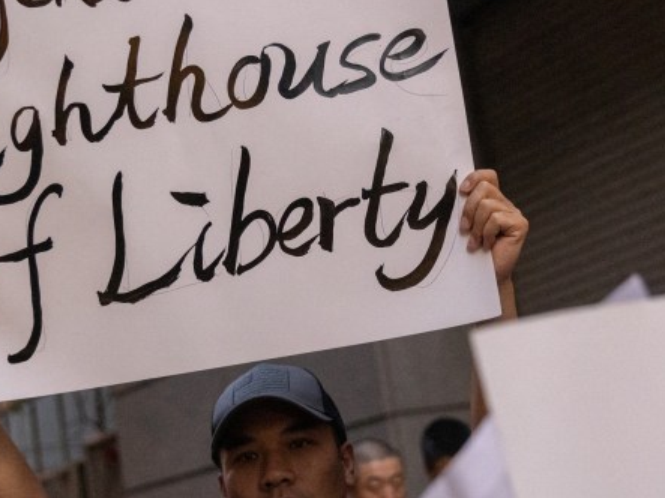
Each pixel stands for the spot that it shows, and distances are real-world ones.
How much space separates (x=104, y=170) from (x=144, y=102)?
15 cm

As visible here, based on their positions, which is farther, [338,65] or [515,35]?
[515,35]

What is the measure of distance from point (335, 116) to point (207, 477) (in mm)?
6866

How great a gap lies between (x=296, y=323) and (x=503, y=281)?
38 centimetres

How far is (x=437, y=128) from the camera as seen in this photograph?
3045 millimetres

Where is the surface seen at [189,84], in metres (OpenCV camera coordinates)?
(-0.27, -0.31, 3.10)

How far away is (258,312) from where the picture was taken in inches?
118

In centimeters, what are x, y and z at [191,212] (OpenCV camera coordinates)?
(-26, -7, 305)

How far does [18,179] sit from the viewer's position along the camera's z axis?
9.98 feet

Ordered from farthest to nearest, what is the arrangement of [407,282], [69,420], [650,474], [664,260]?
[69,420]
[664,260]
[407,282]
[650,474]

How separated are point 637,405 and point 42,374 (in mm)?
1598

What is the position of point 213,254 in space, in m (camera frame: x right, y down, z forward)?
(-0.22, 0.01, 3.04)

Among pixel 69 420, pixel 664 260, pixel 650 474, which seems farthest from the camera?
pixel 69 420

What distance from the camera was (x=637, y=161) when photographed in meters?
7.34

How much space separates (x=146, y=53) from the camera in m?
3.11

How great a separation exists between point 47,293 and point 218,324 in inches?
12.4

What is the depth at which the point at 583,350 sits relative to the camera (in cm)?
160

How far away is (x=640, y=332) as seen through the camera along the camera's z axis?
163 cm

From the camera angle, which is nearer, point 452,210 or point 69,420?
point 452,210

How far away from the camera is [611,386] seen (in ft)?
5.28

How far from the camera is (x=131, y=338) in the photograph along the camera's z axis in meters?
3.00

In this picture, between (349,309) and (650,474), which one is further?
(349,309)

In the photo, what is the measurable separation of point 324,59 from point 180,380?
7364mm
